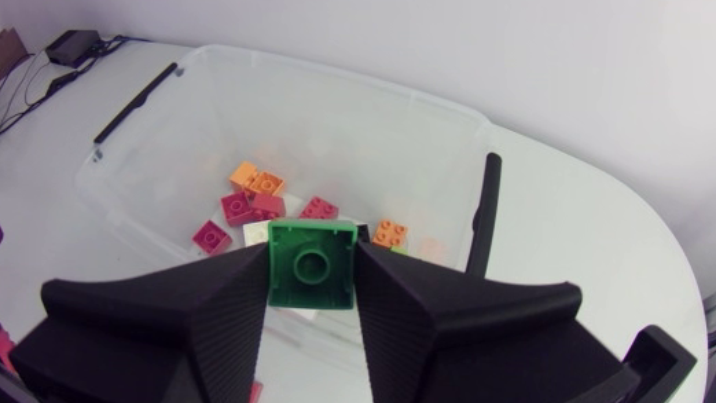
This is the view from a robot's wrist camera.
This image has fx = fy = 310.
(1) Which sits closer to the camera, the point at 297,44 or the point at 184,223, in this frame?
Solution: point at 184,223
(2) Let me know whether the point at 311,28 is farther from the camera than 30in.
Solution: no
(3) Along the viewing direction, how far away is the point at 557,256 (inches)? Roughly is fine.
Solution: 14
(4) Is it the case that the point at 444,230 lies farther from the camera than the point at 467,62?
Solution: no
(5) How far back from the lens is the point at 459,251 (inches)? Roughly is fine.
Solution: 7
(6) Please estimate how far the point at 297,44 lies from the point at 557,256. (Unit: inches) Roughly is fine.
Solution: 21
